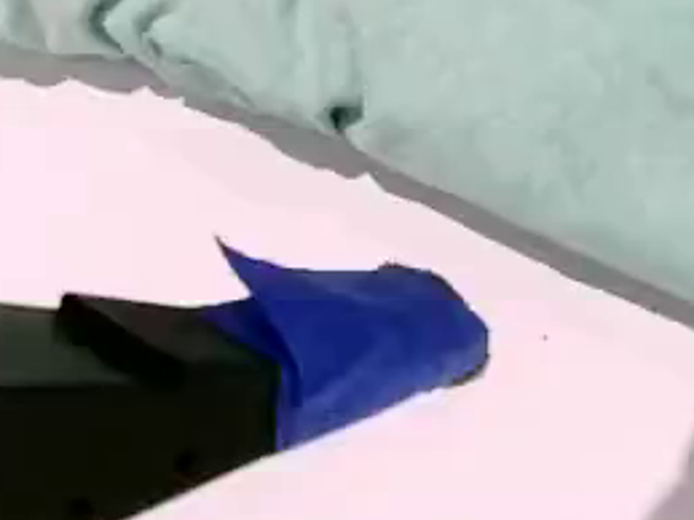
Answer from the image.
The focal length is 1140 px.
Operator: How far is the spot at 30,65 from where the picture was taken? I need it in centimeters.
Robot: 28.4 cm
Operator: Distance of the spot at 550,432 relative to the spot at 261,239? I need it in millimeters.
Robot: 77 mm
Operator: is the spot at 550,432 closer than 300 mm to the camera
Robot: Yes
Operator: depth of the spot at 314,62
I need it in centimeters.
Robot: 22.6 cm
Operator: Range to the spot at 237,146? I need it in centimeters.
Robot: 24.1 cm
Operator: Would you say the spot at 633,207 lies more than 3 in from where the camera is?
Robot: Yes
